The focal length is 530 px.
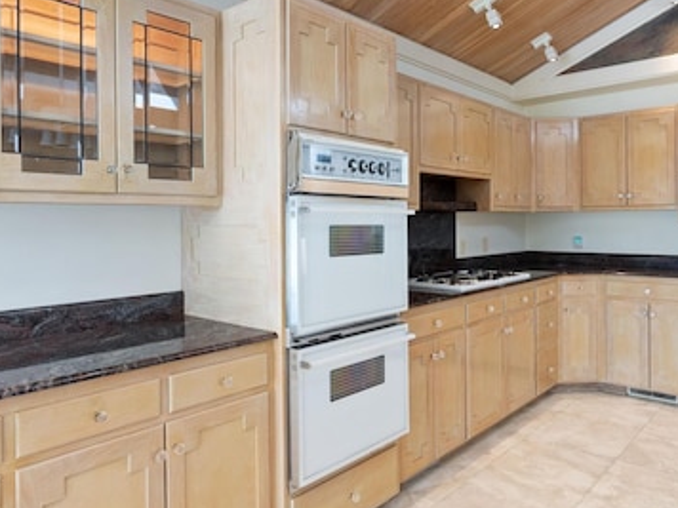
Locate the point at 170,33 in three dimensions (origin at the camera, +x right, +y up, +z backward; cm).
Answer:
(-67, 89, -210)

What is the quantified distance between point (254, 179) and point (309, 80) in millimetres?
467

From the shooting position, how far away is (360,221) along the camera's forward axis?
233 centimetres

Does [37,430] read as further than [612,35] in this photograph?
No

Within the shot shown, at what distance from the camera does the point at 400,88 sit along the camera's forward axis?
305 centimetres

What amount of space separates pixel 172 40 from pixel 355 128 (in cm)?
84

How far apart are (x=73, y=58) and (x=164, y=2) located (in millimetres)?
444

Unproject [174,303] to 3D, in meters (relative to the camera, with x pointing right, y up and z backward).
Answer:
(-0.75, -0.22, -2.47)

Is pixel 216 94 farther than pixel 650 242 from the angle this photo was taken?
No

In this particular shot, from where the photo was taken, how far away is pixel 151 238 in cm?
241

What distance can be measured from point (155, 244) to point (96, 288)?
1.02 feet

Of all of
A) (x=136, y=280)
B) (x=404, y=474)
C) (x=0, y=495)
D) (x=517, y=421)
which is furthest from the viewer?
(x=517, y=421)

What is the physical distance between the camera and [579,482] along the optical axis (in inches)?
113

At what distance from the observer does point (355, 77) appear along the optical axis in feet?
7.80

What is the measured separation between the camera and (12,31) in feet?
5.59

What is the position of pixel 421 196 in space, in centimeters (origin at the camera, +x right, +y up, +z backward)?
(60, 42, -384)

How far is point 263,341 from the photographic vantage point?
2.07m

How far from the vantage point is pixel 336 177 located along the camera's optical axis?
85.7 inches

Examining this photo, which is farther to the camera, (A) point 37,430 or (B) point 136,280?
(B) point 136,280

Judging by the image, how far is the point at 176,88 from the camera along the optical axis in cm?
214

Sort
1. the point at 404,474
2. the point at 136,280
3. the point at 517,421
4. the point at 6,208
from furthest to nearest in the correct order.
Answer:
1. the point at 517,421
2. the point at 404,474
3. the point at 136,280
4. the point at 6,208

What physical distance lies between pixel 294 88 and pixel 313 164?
0.32 meters

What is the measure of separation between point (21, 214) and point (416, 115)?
2129 millimetres
